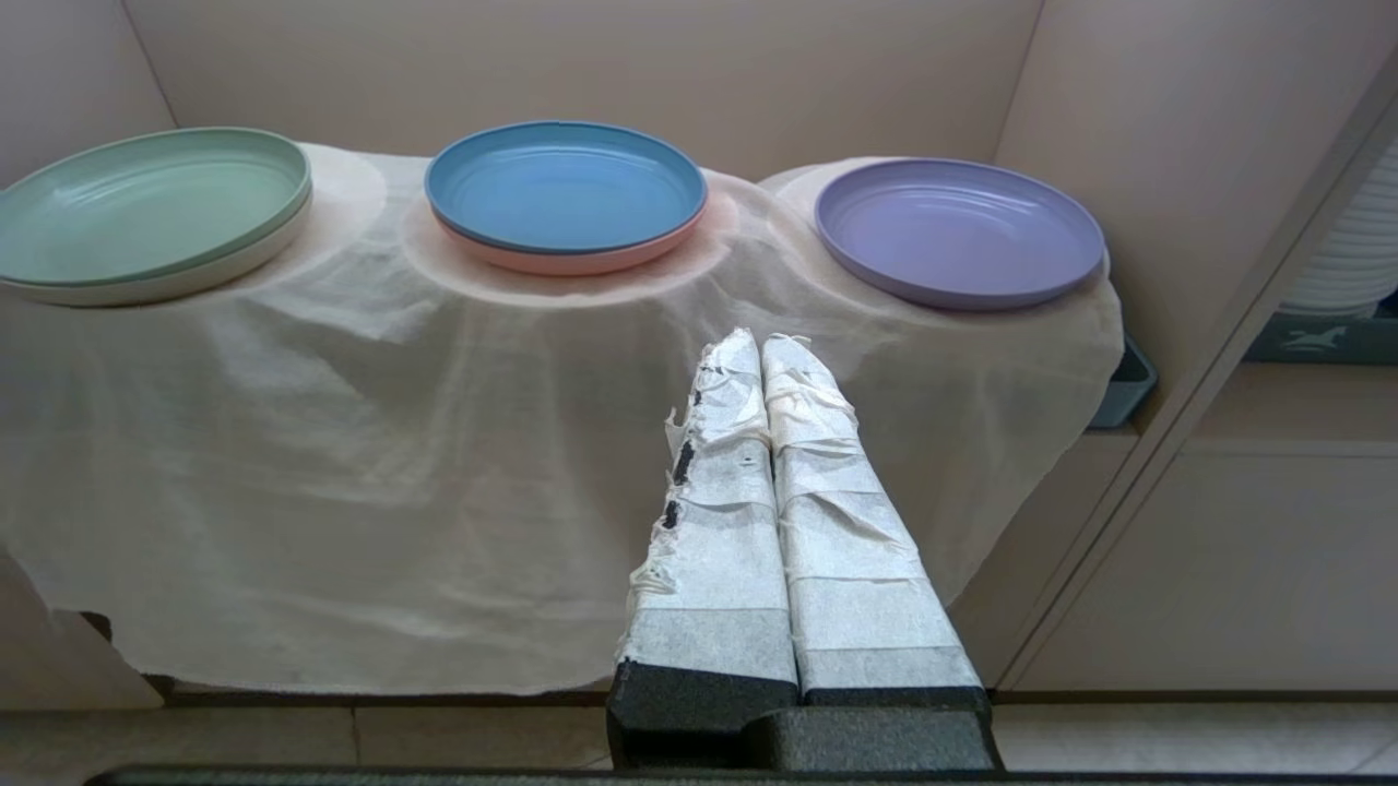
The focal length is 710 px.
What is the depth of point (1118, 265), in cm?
51.1
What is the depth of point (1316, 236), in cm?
38.8
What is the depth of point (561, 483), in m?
0.45
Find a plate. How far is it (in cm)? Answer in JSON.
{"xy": [959, 226], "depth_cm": 53.3}
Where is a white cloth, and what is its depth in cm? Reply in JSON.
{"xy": [360, 460], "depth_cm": 42.9}
